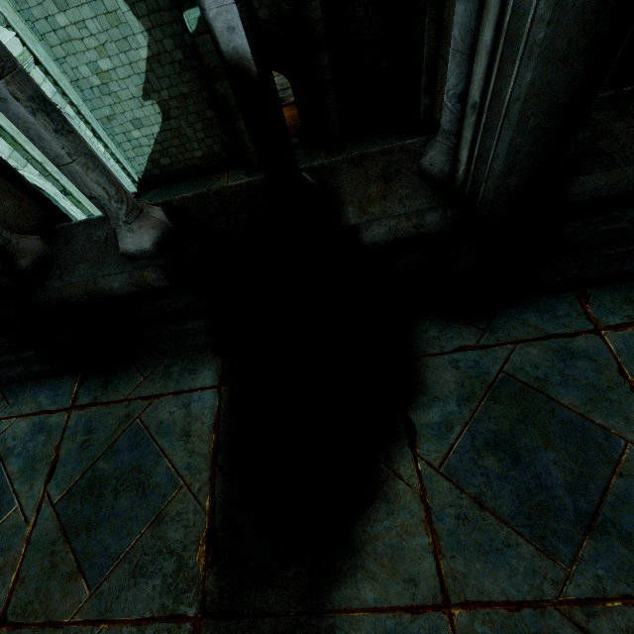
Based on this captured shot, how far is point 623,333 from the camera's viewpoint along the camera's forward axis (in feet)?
6.90

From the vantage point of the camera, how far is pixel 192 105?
11266 mm

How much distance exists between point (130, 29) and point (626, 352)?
13.9 m

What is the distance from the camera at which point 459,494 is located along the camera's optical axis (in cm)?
185

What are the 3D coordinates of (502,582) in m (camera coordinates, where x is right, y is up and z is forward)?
(0.95, -1.37, 1.63)

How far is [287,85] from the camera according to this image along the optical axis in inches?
622

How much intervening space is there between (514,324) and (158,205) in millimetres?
2691

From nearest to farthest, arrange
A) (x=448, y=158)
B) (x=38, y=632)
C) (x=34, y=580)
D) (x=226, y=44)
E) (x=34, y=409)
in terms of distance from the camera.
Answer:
(x=226, y=44)
(x=448, y=158)
(x=38, y=632)
(x=34, y=580)
(x=34, y=409)

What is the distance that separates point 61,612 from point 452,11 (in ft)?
13.0

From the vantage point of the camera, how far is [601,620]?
4.90 feet

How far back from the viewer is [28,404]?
282cm

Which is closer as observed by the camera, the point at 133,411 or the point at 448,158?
the point at 448,158

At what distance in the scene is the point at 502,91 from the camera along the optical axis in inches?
47.1

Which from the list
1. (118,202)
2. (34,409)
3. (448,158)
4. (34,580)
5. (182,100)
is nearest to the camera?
(448,158)

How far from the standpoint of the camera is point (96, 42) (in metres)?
9.73

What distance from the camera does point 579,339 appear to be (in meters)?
2.14

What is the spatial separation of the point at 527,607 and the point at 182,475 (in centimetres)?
212

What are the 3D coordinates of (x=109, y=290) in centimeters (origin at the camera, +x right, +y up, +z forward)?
(-131, 17, 200)

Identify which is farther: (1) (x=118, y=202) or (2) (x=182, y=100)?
(2) (x=182, y=100)

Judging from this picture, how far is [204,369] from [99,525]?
123cm

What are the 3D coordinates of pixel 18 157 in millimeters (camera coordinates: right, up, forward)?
(-8259, 4424, 8766)

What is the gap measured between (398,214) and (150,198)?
14309mm
